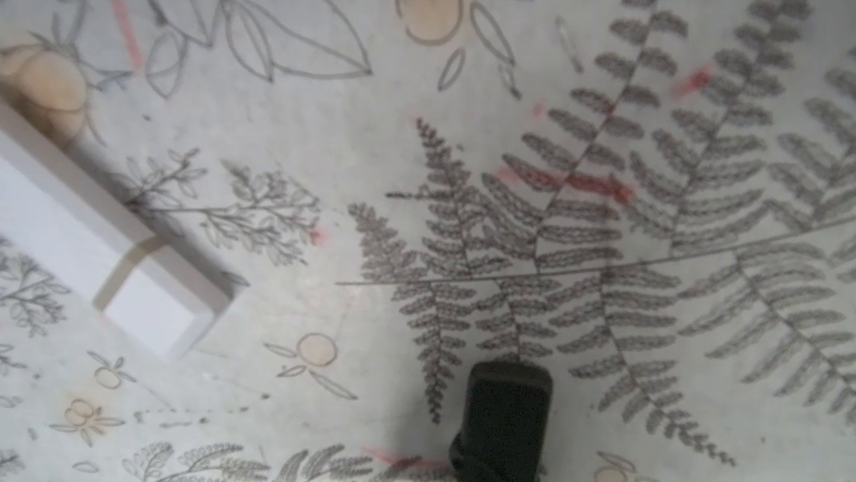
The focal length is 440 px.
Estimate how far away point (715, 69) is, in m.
0.07
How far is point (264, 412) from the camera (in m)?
0.10
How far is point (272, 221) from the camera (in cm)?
8.6
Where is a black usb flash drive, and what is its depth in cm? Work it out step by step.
Pixel: (501, 429)
Edges: (449, 460), (539, 472)
Size in pixels = √((539 - 449)² + (472 - 460)²) = 91 px
Real size ≈ 2.0 cm
Depth = focal length × real size / size in pixels = 440 × 2.0 / 91 = 9.7 cm
